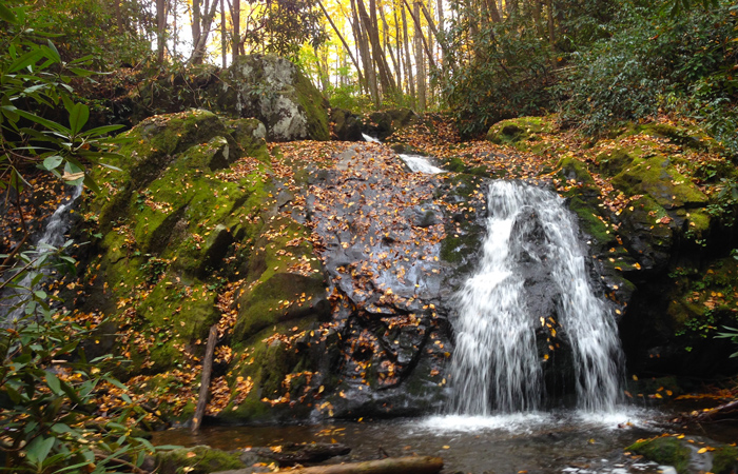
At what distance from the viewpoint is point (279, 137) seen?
11.9 meters

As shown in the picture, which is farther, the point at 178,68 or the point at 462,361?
the point at 178,68

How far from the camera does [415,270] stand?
6754 mm

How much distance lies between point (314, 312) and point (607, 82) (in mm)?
8618

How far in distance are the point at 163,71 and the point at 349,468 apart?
41.4 feet

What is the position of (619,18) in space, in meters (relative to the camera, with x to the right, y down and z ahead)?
(6.85, -5.99, 11.11)

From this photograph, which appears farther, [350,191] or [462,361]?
[350,191]

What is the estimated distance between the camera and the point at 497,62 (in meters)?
12.8

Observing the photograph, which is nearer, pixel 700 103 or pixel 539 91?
pixel 700 103

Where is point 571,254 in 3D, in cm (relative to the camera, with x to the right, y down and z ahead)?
(333, 29, 666)

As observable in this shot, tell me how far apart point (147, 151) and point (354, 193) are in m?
4.66

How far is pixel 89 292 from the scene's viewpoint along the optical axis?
7.43 m

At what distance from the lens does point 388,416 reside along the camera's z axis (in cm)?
535

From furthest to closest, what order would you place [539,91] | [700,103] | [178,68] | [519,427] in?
[539,91] > [178,68] > [700,103] > [519,427]

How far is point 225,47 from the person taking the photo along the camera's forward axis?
13.2 metres

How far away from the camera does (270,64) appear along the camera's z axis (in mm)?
12430

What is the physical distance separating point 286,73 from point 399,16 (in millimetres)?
12838

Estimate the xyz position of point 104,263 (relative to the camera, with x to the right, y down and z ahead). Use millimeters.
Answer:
(-4991, 508, 7672)

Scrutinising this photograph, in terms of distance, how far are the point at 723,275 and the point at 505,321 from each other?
129 inches

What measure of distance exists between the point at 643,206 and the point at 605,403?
3.26 metres

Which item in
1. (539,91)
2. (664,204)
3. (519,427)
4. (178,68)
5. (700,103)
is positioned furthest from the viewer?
(539,91)

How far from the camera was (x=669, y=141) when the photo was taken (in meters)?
7.54

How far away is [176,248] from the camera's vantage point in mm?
7637
